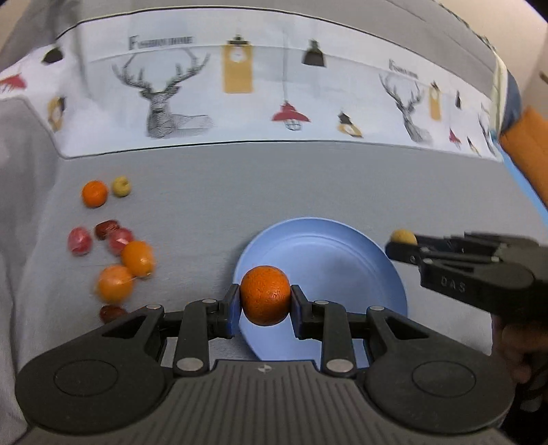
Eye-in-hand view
what is distance of point <97, 293> to the camera
(in inches) Use a full sentence. Answer: Seen from the camera, point <97, 293> lies at a depth of 8.9 inches.
How much depth separates point <158, 228> from point <385, 202>? (in inches) Use a full sentence. Answer: The camera's distance to point <385, 202> is greater than its distance to point <158, 228> by 4.0 inches.
need distance point <248, 174> to point <97, 293>
(in inches) Use a full sentence. Answer: The straight-line distance between point <248, 174> and point <97, 293> is 10.4 inches.
